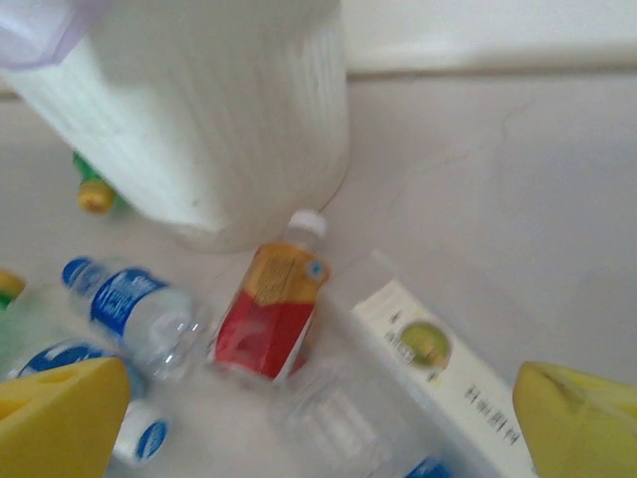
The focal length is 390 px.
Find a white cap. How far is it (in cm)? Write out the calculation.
Location: (309, 219)
Edge pixels: (292, 215), (327, 227)
Size in pixels = sqrt((327 - 292)^2 + (227 - 215)^2) = 37 px
True size ≈ 2.8 cm
Distance = focal length * true size / size in pixels = 390 * 2.8 / 37 = 29.5 cm
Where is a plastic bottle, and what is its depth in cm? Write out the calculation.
Location: (142, 313)
Edge pixels: (113, 340), (151, 275)
Size in pixels = sqrt((151 - 113)^2 + (340 - 275)^2) = 75 px
True size ≈ 4.9 cm
Distance = focal length * true size / size in pixels = 390 * 4.9 / 75 = 25.5 cm
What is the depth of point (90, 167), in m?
0.38
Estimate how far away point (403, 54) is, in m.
0.46
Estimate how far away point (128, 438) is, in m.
0.22
